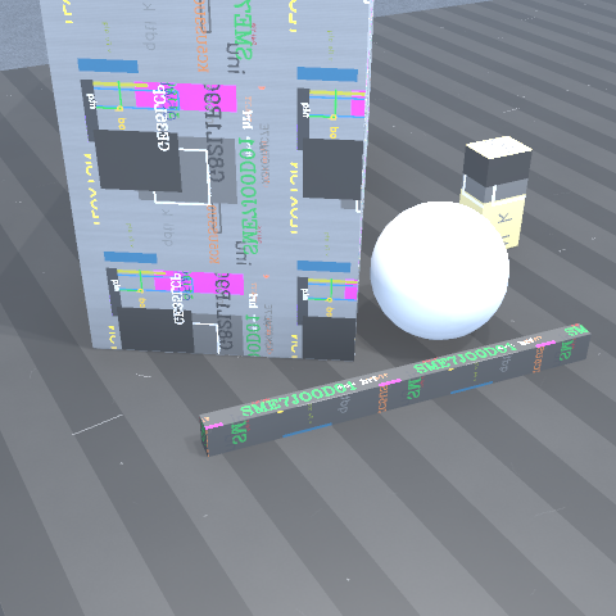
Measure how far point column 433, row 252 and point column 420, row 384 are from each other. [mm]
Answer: 50 mm
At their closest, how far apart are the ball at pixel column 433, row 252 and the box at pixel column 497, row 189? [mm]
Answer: 40 mm
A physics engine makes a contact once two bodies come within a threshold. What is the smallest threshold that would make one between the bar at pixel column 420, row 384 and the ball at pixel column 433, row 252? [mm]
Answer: 10 mm
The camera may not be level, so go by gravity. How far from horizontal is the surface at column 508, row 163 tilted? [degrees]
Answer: 90°
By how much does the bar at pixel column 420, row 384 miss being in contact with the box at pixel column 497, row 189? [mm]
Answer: 82 mm
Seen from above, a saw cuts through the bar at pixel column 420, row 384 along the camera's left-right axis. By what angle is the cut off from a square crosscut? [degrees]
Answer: 68°
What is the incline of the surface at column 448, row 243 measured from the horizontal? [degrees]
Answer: 37°
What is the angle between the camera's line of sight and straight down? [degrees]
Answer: 57°
